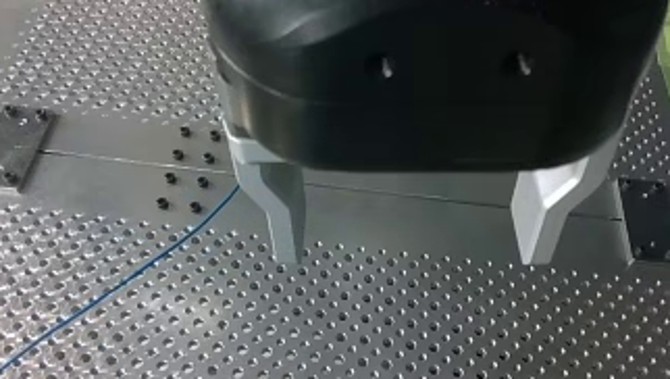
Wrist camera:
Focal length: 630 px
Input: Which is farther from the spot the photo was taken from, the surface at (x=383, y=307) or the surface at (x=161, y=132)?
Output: Looks like the surface at (x=161, y=132).
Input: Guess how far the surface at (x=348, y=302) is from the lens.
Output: 548 millimetres.
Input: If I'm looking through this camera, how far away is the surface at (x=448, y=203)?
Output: 620 millimetres or so.
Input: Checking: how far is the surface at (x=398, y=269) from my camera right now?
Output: About 571 millimetres.
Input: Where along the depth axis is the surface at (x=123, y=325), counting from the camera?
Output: Depth: 523 millimetres.
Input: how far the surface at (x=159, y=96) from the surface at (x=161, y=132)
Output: Estimated: 50 millimetres.
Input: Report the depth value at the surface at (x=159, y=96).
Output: 681 millimetres or so.
